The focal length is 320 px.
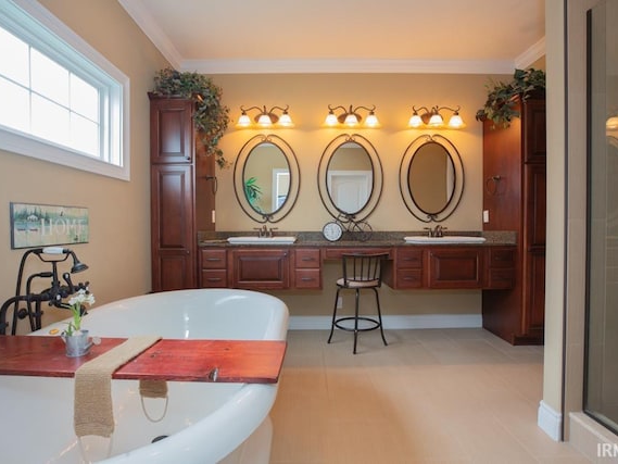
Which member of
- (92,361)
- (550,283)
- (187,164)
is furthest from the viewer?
(187,164)

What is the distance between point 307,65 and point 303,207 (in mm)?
1461

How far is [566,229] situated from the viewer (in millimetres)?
1662

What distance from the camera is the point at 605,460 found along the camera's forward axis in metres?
1.49

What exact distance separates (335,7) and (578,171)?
2024 mm

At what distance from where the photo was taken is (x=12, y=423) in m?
1.12

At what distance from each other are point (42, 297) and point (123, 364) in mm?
692

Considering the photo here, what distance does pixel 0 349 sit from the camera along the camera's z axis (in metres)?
1.15

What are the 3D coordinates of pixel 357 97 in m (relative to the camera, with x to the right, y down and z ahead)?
(0.51, -1.42, 3.43)

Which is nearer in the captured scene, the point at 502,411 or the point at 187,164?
the point at 502,411

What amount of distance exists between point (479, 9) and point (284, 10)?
5.07 feet

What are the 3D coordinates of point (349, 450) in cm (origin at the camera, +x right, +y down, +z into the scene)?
(19, 107, 159)

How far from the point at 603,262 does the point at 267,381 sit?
5.63 feet

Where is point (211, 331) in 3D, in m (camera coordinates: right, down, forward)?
(-0.64, 0.65, 2.10)

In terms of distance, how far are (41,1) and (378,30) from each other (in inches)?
93.7

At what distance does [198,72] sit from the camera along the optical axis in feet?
11.0

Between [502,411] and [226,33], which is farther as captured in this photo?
[226,33]

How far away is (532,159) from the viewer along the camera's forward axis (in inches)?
112

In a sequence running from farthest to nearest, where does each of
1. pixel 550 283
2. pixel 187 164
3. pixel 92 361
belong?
pixel 187 164 > pixel 550 283 > pixel 92 361

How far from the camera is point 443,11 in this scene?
2.60m

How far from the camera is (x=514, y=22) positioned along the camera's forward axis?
277 centimetres

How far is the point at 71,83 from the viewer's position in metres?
1.94
